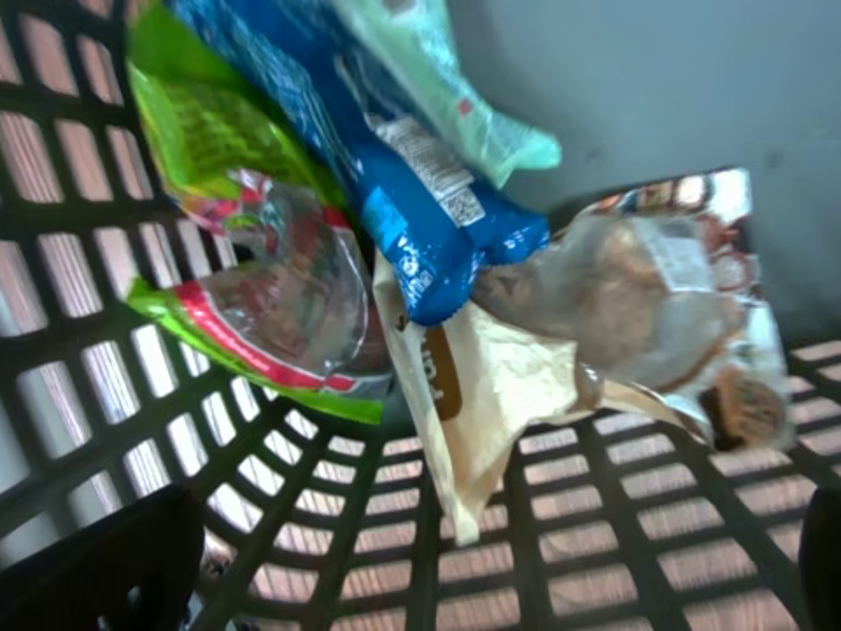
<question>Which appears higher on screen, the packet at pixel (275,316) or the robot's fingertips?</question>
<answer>the packet at pixel (275,316)</answer>
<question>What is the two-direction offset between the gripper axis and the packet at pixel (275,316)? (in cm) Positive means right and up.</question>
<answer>-8.3, -2.3</answer>
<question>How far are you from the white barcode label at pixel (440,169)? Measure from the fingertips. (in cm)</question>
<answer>15.1</answer>
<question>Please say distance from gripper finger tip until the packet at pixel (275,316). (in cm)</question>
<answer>15.2</answer>
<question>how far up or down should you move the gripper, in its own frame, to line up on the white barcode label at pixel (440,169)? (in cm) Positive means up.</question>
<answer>2.8</answer>
